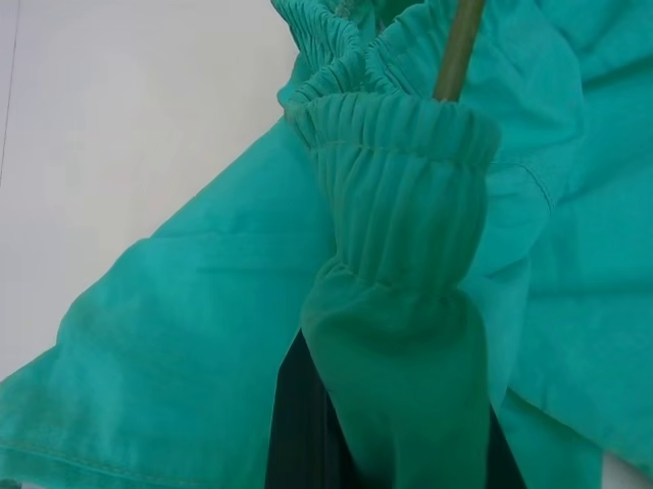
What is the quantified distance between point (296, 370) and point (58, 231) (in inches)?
8.37

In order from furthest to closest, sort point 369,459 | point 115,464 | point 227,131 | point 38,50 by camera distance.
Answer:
point 38,50, point 227,131, point 115,464, point 369,459

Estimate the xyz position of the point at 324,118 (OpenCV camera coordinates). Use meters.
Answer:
(0.000, -0.022, 0.067)

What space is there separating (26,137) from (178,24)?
0.405 ft

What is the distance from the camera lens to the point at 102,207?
0.211 m

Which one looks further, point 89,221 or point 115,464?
point 89,221

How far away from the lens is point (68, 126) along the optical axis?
0.240 metres

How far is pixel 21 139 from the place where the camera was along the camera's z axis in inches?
9.98

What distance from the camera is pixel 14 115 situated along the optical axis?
264 millimetres

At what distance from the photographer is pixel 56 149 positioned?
0.781ft

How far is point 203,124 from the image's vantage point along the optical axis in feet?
0.663

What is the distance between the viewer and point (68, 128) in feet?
0.786

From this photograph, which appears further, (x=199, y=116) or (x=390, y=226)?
(x=199, y=116)

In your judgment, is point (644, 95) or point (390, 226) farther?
point (644, 95)

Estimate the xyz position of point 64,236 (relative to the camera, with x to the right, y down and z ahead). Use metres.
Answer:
(-0.141, -0.006, 0.214)

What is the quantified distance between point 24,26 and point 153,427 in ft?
1.085

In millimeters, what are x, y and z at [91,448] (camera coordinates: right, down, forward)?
(-64, 55, 107)

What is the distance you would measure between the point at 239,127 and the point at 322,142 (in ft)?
0.454

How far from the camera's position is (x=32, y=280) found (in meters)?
0.214

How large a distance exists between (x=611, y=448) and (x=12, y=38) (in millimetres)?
424

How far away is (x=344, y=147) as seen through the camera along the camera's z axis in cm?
6.5

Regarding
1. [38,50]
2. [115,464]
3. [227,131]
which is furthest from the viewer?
[38,50]

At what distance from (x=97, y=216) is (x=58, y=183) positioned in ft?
0.139
